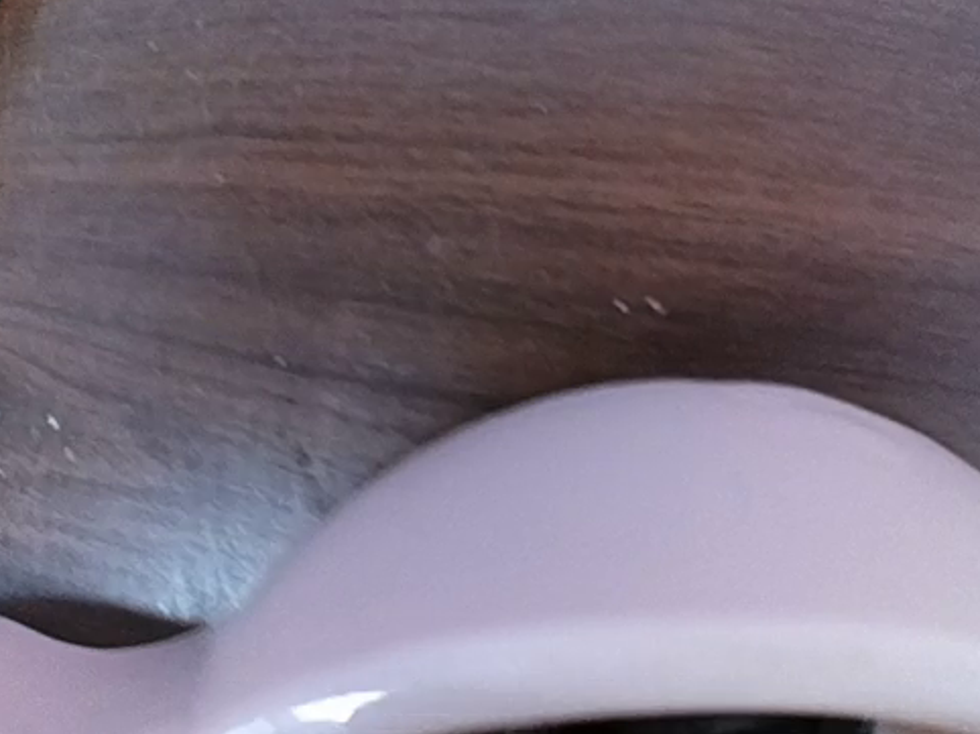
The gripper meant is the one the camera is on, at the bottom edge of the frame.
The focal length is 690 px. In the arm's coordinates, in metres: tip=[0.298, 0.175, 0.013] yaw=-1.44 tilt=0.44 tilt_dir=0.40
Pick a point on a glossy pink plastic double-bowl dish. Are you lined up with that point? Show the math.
Glossy pink plastic double-bowl dish: pixel (637, 549)
Where the gripper would land: (584, 720)
Offset right in the picture ~ 0.009 m
Offset up in the picture ~ 0.038 m
Picture right, in the arm's axes = (cos(yaw), sin(yaw)) = (cos(-1.44), sin(-1.44)) = (0.130, -0.991)
Picture up, in the arm's axes = (-sin(yaw), cos(yaw)) = (0.991, 0.130)
Move = offset right * picture right + offset up * picture up = 0.009 * (0.130, -0.991) + 0.038 * (0.991, 0.130) = (0.039, -0.004) m
New position = tip + move = (0.298, 0.175) + (0.039, -0.004) = (0.337, 0.171) m
Distance to move = sqrt(0.039**2 + (-0.004)**2) = 0.039 m
Lined up (within 0.02 m)? 0.039 >= 0.02, so no
